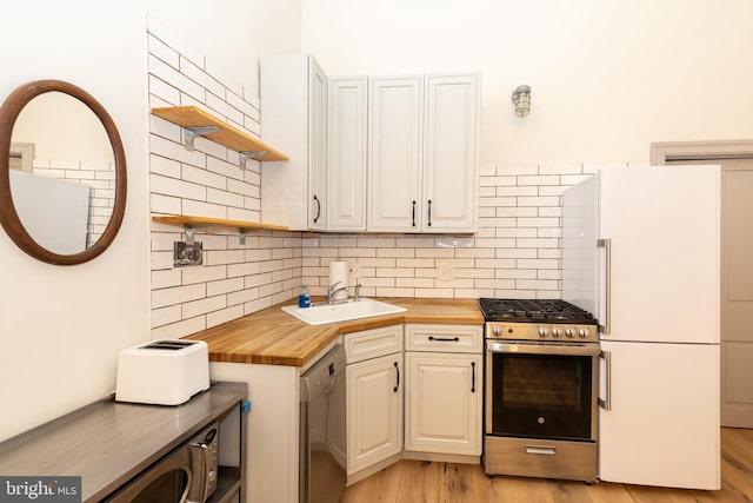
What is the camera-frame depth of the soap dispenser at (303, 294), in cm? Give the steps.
Edge pixels: (304, 277), (304, 307)
Physical size across the view ~ 19.6 cm
Size in pixels = 307 - 277 = 30 px
Focal length ~ 390 px
Distance from the camera = focal length * physical size / size in pixels = 390 * 19.6 / 30 = 254.8 cm
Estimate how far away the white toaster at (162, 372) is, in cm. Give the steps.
Edge pixels: (116, 373), (210, 374)
Physical size across the view ~ 32.1 cm
Size in pixels = sqrt((210 - 116)**2 + (374 - 373)**2) = 94 px
Distance from the camera = focal length * physical size / size in pixels = 390 * 32.1 / 94 = 133.2 cm
